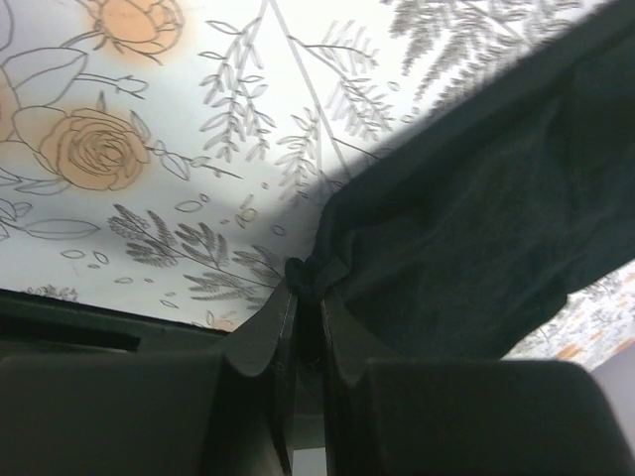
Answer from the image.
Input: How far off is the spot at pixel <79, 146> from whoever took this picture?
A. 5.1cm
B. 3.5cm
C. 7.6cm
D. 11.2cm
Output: D. 11.2cm
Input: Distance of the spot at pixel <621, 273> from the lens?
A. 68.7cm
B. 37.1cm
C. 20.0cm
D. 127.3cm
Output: B. 37.1cm
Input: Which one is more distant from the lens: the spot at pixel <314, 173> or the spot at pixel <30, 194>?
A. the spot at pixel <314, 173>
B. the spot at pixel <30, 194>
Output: A. the spot at pixel <314, 173>
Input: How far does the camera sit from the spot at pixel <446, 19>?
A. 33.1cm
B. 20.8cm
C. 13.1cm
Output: C. 13.1cm
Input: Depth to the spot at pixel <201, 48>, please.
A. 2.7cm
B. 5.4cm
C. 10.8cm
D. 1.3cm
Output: C. 10.8cm
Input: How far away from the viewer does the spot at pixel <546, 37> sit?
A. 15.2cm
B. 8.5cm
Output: A. 15.2cm
